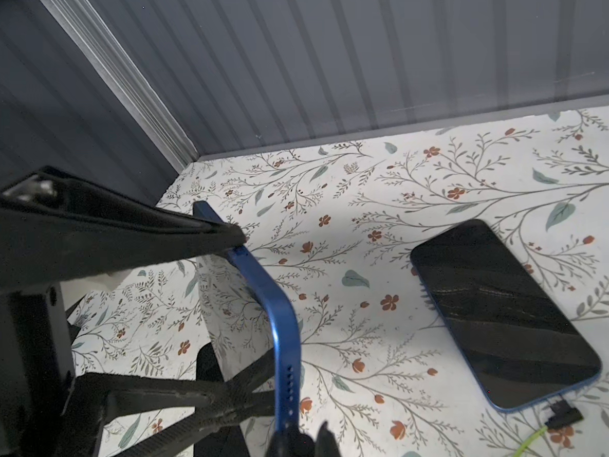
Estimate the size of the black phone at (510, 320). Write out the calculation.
Real size ≈ 14.7 cm
Opposite edges: (457, 225), (553, 396)
Size in the image = √((553 − 457)² + (396 − 225)²) = 196 px
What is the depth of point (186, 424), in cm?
14.3
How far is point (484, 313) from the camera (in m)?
0.26
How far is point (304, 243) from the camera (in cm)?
41.1
